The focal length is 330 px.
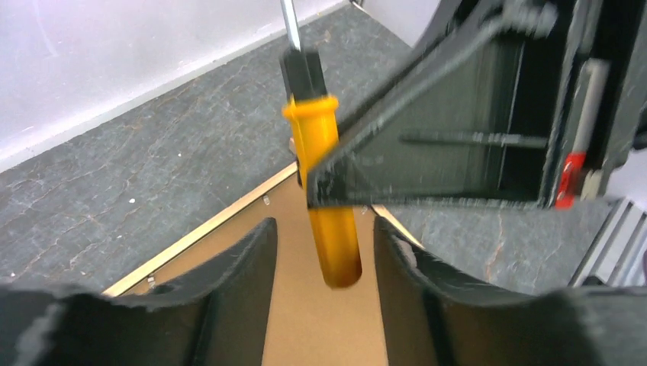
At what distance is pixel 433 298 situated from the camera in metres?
0.071

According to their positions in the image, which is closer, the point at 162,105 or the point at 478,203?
the point at 478,203

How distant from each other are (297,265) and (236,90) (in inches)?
13.46

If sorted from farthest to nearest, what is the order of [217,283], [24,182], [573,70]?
[24,182]
[573,70]
[217,283]

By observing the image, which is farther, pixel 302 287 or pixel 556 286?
pixel 556 286

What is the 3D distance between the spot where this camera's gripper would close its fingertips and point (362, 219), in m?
0.376

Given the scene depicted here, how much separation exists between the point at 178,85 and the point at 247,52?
0.151 m

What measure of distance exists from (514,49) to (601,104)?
0.106 ft

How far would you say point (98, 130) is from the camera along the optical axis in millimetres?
523

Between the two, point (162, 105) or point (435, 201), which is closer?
point (435, 201)

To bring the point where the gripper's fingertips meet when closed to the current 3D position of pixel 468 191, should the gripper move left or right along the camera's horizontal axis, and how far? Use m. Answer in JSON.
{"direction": "right", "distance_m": 0.053}

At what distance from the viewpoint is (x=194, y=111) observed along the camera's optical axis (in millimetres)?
568

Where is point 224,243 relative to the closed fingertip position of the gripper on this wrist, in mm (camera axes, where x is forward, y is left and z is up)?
(316, 145, -66)

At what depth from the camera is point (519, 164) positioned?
11.7 centimetres

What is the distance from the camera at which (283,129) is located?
1.910 feet

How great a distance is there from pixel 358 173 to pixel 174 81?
0.586m

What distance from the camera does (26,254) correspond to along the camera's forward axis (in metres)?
0.426

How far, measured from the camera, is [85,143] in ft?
1.667

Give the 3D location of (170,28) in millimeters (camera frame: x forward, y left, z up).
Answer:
(531, 257, 252)

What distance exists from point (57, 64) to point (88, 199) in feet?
0.625

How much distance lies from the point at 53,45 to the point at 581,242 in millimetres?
873

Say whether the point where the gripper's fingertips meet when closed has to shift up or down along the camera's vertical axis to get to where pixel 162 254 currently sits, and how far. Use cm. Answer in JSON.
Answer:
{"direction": "down", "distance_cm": 7.5}

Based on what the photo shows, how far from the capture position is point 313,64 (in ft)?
0.333

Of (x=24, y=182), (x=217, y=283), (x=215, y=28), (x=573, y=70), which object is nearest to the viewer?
(x=217, y=283)

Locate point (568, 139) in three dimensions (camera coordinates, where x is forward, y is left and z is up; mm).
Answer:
(105, -78, 14)

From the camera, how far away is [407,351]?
0.311 feet

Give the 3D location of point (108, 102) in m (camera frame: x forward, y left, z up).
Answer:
(0.539, 0.362, 0.134)
